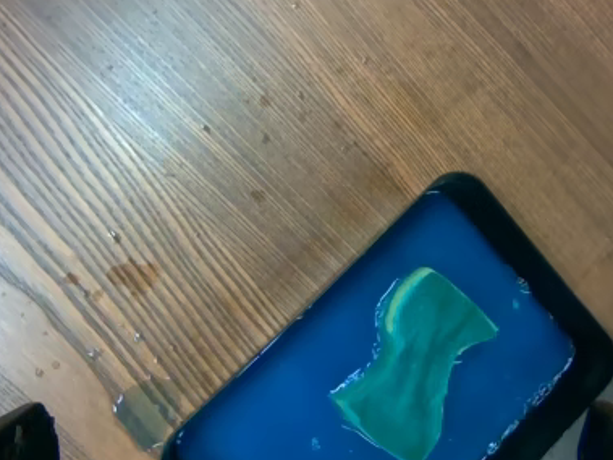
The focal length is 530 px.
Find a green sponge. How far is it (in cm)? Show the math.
Pixel: (418, 357)
Edge pixels: (370, 441), (455, 286)
Size in the image = sqrt((455 - 370)**2 + (441 - 286)**2) = 177 px
Actual size ~ 11.9 cm
Distance from the camera = focal length * actual size / size in the image = 530 * 11.9 / 177 = 35.6 cm
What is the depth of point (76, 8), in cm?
33.5
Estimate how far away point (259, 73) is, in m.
0.356
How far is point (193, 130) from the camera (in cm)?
34.7
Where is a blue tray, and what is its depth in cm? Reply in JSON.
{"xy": [469, 191], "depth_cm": 35.5}
